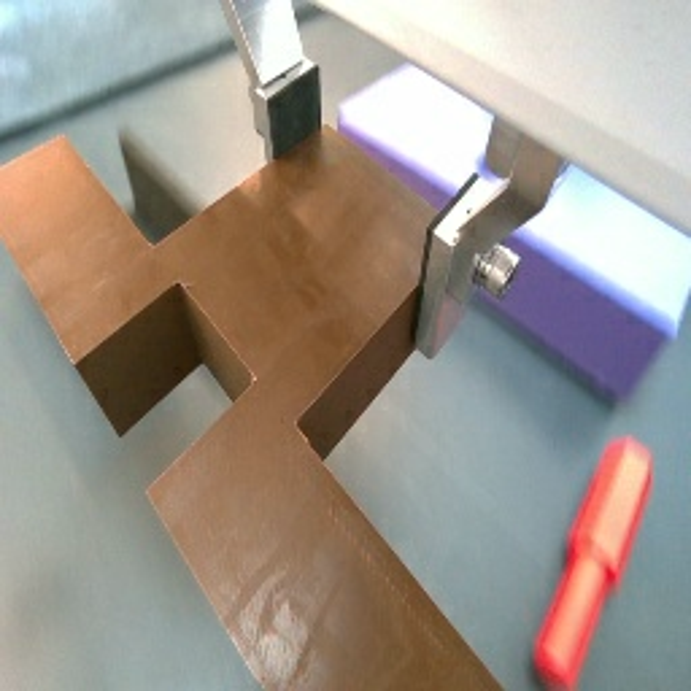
In this picture, how far from the camera is point <101, 654>? Give it in cm.

About 17.4 centimeters

In this picture, how far from the camera is point <360, 174>? Give it in cm.

About 14.7 centimeters

In this picture, how far from the camera is point <122, 576>? Give it in cm.

About 19.0 centimeters

In this picture, how far from the camera is point <187, 479>? Give it in cm.

About 9.5 centimeters

